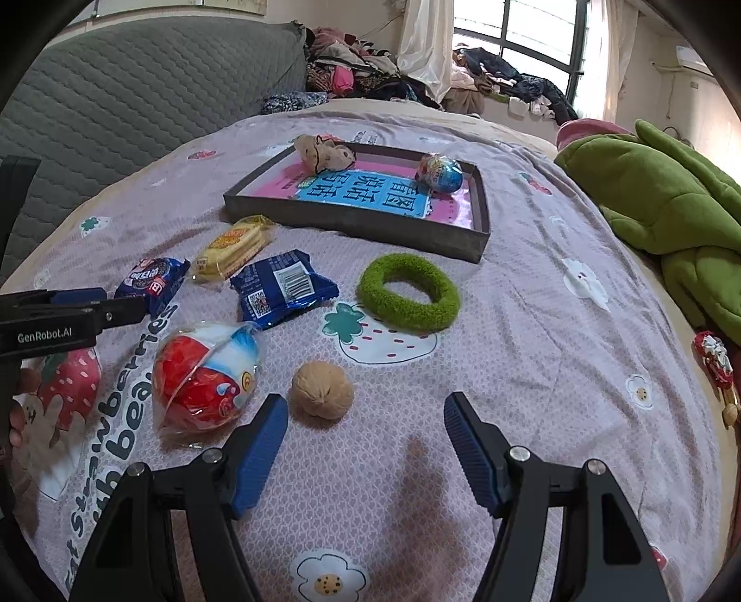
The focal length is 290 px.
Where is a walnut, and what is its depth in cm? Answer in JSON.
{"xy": [323, 390], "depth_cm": 12.9}
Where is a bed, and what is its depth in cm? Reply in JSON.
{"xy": [532, 324], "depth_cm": 20.8}
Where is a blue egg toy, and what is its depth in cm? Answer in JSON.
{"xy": [439, 172], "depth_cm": 32.5}
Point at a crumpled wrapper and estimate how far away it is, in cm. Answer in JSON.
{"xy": [323, 153], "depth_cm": 34.2}
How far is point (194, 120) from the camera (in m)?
0.649
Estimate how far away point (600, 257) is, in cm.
29.9
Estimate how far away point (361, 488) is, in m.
0.119
